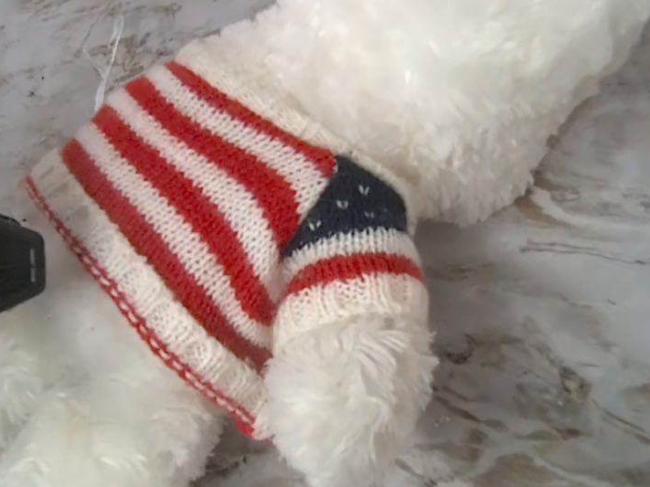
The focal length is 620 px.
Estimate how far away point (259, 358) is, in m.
0.180
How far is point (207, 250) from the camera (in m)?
0.173
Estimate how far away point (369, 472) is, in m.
0.161
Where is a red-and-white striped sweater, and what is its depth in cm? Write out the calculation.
Pixel: (239, 236)
Opposite edges: (127, 318), (334, 151)
Apparent size = √((334 − 127)² + (318 − 151)²) = 266 px
Real size ≈ 7.3 cm
Distance from the camera = focal length × real size / apparent size = 620 × 7.3 / 266 = 17.0 cm
